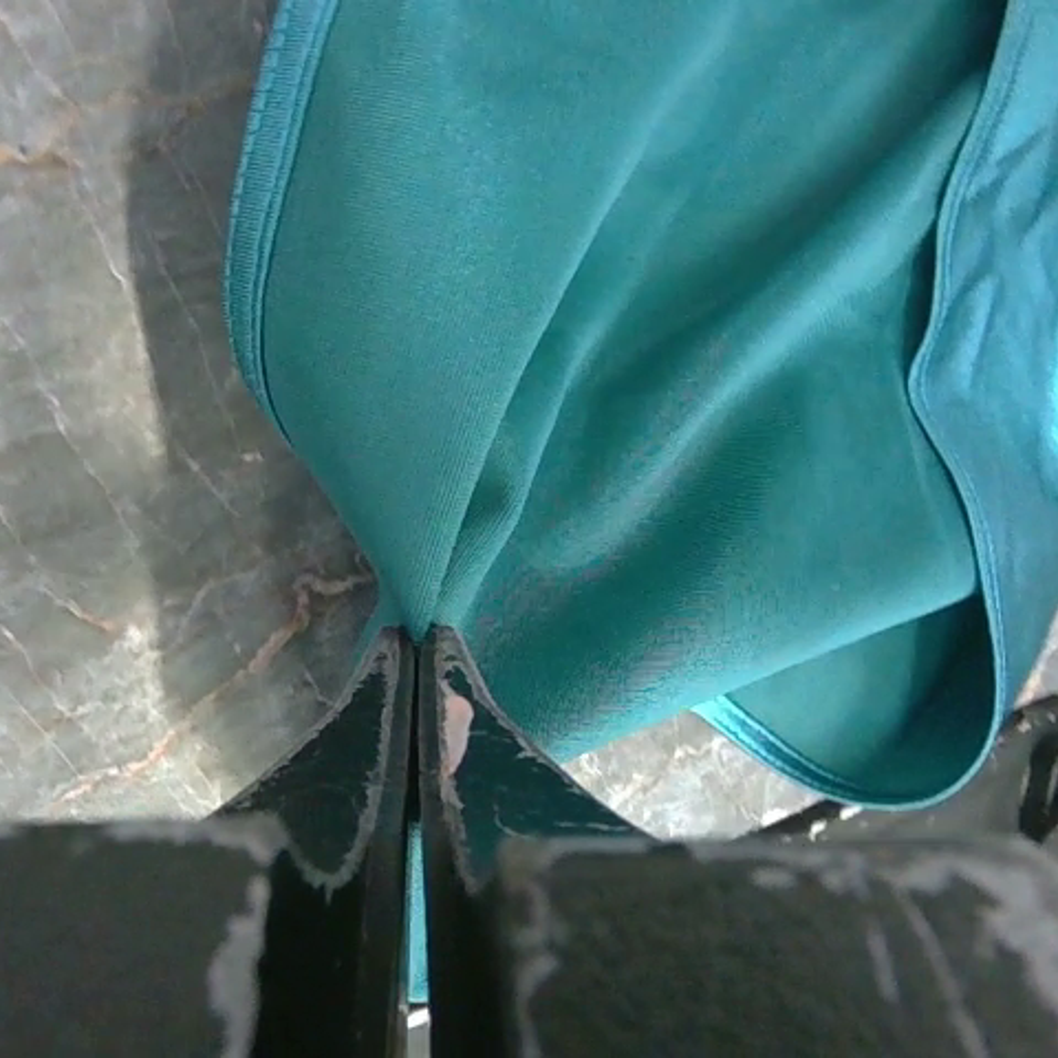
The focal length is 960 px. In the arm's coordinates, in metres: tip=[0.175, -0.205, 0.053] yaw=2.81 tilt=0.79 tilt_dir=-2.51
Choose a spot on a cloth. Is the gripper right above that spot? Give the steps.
Cloth: pixel (691, 263)
Going straight down, the gripper lands at: (301, 576)
Offset right in the picture ≈ 0.093 m
Offset up in the picture ≈ 0.059 m
Picture right, in the arm's axes = (cos(yaw), sin(yaw)) = (cos(2.81), sin(2.81)) = (-0.946, 0.326)
Picture up, in the arm's axes = (-sin(yaw), cos(yaw)) = (-0.326, -0.946)
Move = offset right * picture right + offset up * picture up = 0.093 * (-0.946, 0.326) + 0.059 * (-0.326, -0.946) = (-0.107, -0.025) m
Goal = tip + move = (0.175, -0.205) + (-0.107, -0.025) = (0.068, -0.230) m
Distance to move = sqrt((-0.107)^2 + (-0.025)^2) = 0.110 m
Lined up (within 0.02 m)? 0.110 >= 0.02, so no
